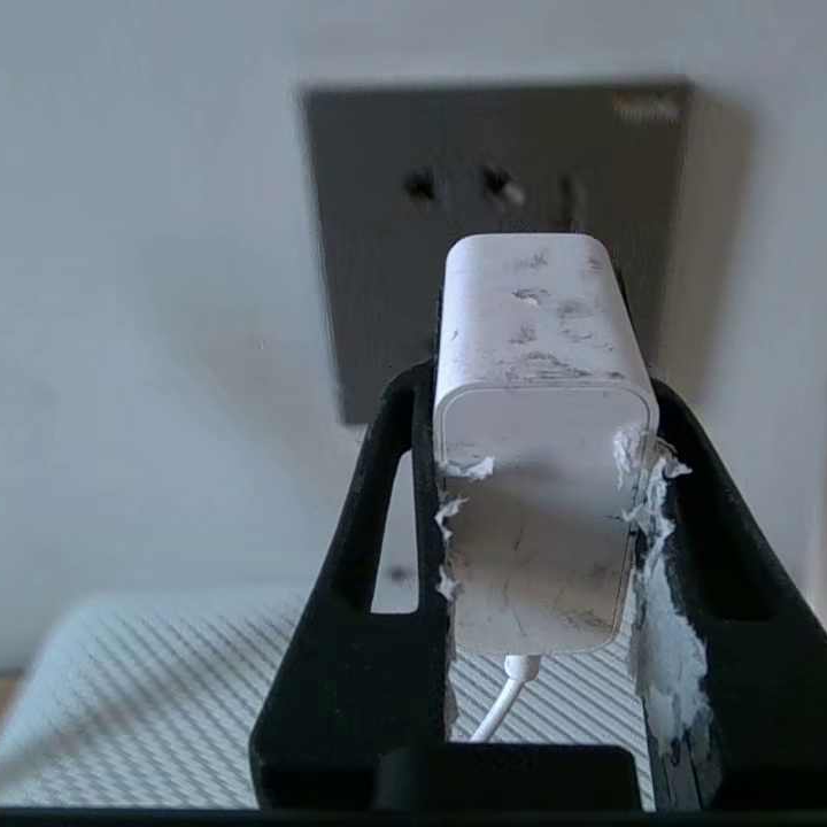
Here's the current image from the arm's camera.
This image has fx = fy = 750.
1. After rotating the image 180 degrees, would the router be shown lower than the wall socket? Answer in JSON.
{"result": "no"}
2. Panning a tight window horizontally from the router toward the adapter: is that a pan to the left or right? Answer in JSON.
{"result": "right"}
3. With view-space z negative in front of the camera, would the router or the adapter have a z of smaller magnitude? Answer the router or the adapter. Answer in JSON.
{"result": "the adapter"}
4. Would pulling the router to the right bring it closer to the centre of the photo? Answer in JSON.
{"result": "yes"}
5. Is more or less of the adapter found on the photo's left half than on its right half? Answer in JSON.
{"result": "less"}
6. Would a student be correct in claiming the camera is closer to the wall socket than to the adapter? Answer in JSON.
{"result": "no"}
